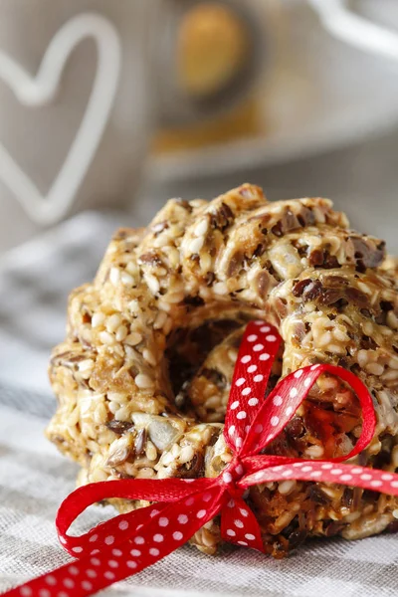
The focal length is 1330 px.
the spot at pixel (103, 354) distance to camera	10 inches.
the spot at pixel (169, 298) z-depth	10 inches.
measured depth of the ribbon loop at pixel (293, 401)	9 inches.
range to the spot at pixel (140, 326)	10 inches.
